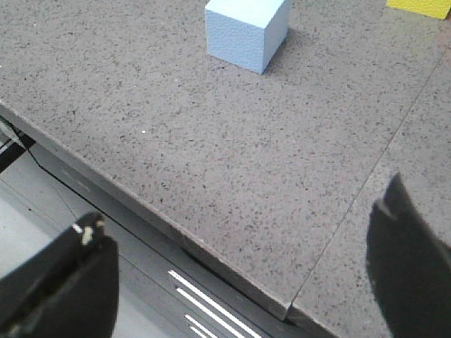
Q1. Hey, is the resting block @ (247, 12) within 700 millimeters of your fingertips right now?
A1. Yes

